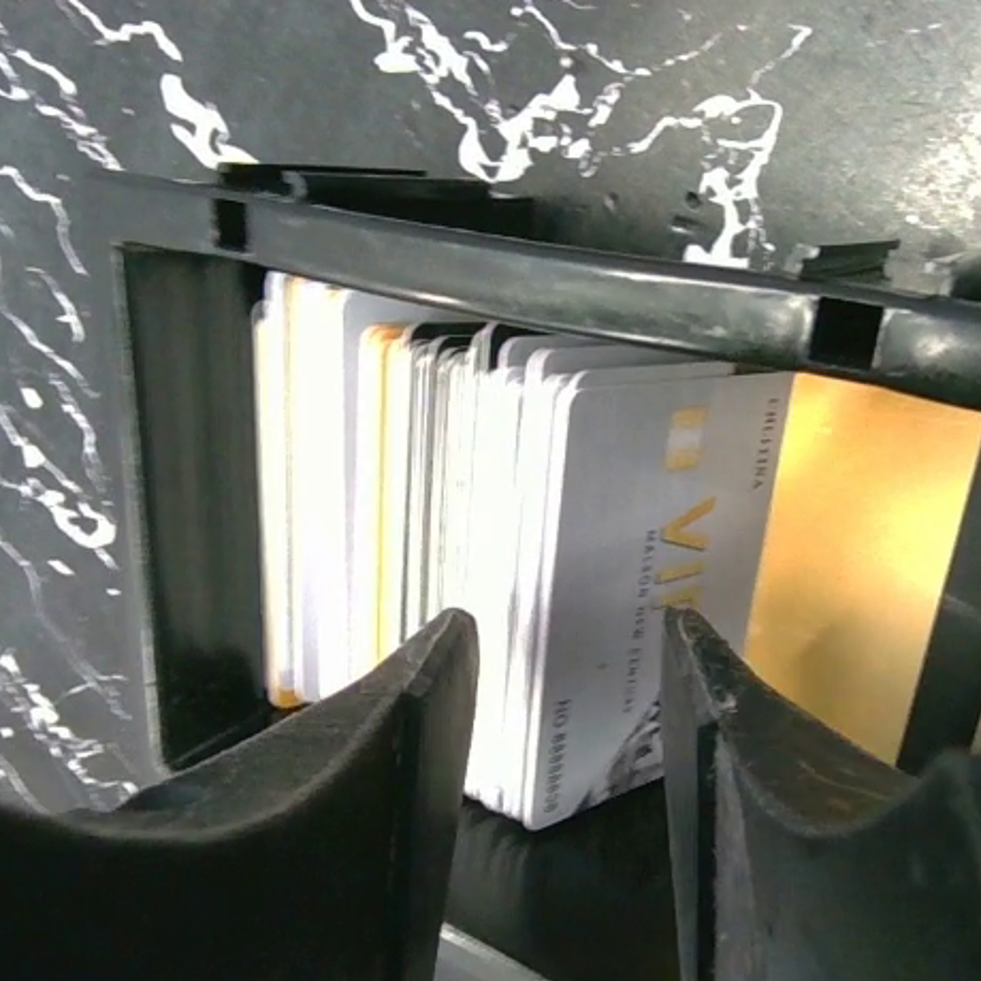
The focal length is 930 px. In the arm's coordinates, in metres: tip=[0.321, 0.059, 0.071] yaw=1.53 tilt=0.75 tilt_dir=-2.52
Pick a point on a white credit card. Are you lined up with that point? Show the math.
White credit card: pixel (657, 517)
Spot straight below the gripper: (565, 628)
Error right in the picture ≈ 0.008 m
Error up in the picture ≈ 0.015 m
Picture right, in the arm's axes = (cos(yaw), sin(yaw)) = (cos(1.53), sin(1.53)) = (0.041, 0.999)
Picture up, in the arm's axes = (-sin(yaw), cos(yaw)) = (-0.999, 0.041)
Move = error right × picture right + error up × picture up = 0.008 × (0.041, 0.999) + 0.015 × (-0.999, 0.041) = (-0.015, 0.009) m
Goal = tip + move = (0.321, 0.059) + (-0.015, 0.009) = (0.306, 0.068) m
Distance to move = √((-0.015)² + 0.009²) = 0.017 m
Lined up (within 0.02 m)? 0.017 < 0.02, so yes
